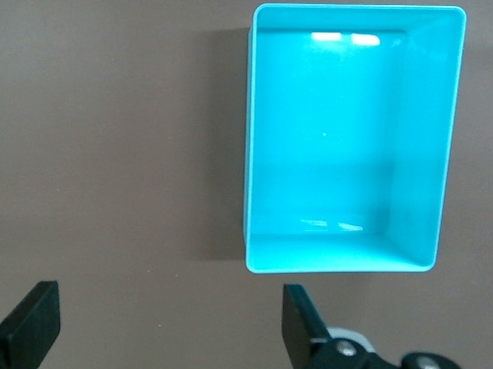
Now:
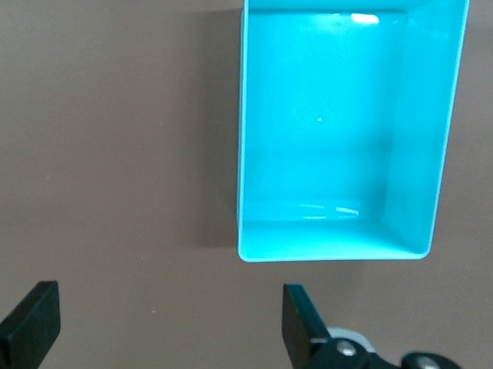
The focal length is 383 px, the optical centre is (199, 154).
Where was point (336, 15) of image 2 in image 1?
[339, 34]
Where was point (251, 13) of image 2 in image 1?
[259, 32]
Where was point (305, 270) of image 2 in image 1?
[310, 284]
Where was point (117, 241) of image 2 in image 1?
[125, 254]
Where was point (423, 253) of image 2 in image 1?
[428, 266]
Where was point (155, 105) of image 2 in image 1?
[165, 120]
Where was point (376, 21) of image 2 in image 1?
[377, 41]
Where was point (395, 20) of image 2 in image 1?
[396, 40]
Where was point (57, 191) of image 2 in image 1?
[67, 203]
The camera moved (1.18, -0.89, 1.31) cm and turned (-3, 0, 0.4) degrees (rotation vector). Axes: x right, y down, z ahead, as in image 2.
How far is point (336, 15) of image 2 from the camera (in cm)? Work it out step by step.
In image 1: (339, 34)
Lens distortion: small
Corrected for the turn = (339, 34) rotated by (3, 0, -0.4) degrees = (341, 11)
Shift in x = 341 - 336 = 5 px, too small to triangulate
Depth by eye ~ 49.9 cm
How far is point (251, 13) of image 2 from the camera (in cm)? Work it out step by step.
In image 1: (259, 32)
Lens distortion: small
Corrected for the turn = (259, 32) rotated by (3, 0, -0.4) degrees = (259, 9)
Shift in x = 259 - 251 = 8 px, too small to triangulate
Depth by eye ~ 49.6 cm
